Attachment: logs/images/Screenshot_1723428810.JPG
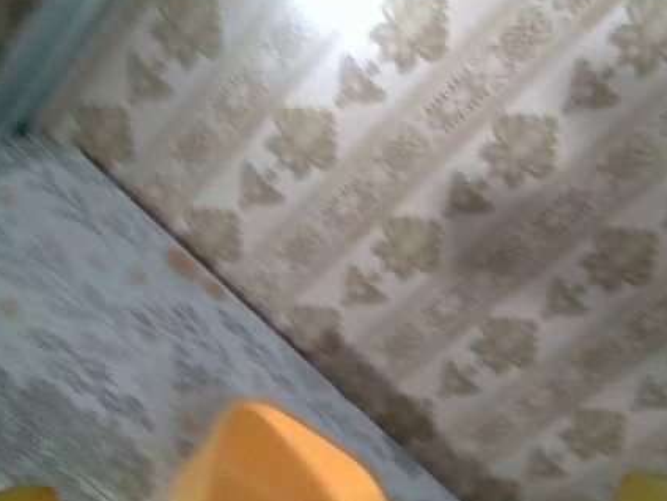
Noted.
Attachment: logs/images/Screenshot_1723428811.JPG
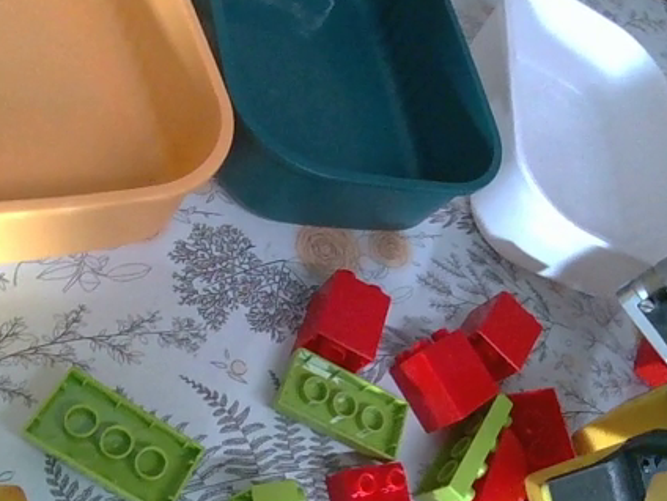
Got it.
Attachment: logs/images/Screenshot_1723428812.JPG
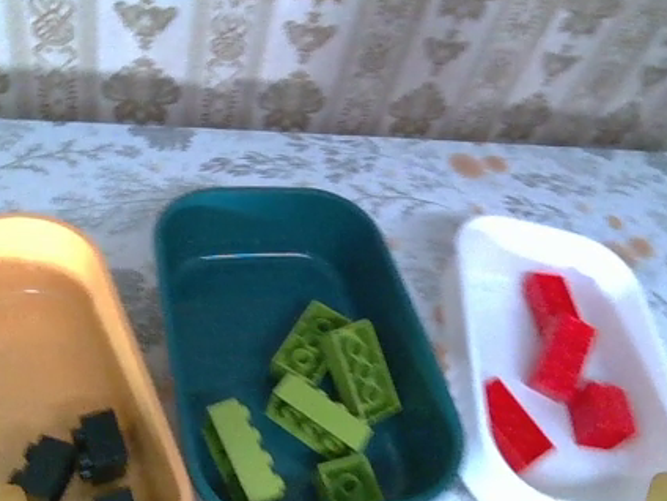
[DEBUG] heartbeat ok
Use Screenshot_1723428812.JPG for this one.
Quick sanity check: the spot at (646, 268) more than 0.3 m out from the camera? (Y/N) Y.
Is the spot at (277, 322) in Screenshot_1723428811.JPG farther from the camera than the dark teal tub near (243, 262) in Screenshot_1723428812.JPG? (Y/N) N.
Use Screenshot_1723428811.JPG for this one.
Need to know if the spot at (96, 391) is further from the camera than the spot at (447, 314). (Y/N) N.
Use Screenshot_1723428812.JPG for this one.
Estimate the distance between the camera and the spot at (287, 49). 0.563 m.
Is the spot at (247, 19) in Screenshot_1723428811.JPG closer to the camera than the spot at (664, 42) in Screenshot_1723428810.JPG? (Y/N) Y.
